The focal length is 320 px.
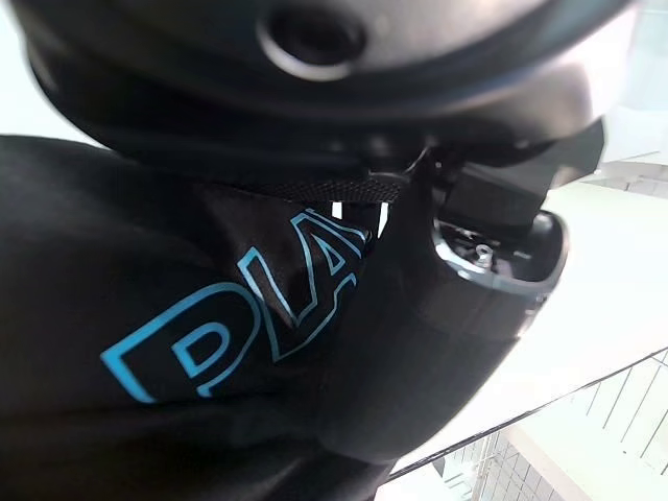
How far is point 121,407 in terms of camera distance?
65mm

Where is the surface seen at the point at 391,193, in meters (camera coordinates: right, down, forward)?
(0.013, -0.021, 0.094)

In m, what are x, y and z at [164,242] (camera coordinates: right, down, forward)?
(-0.042, -0.005, 0.073)

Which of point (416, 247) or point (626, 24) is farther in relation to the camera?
point (416, 247)

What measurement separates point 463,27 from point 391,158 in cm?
2.4

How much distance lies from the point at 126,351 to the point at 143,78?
0.169ft

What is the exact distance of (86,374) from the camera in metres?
0.06

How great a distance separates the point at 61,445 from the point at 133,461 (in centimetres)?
1.4

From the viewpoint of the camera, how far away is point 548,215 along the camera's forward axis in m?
0.07

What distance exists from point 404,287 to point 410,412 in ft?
0.11

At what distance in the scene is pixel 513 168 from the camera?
6.0 centimetres

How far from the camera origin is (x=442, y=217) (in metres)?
0.07

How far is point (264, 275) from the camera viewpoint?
0.275 ft

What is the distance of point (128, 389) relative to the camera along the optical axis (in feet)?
0.21

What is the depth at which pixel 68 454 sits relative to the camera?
0.06 m

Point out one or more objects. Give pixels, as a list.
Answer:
- cloth (210, 355)

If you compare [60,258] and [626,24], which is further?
[60,258]

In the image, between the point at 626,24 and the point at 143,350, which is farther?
the point at 143,350
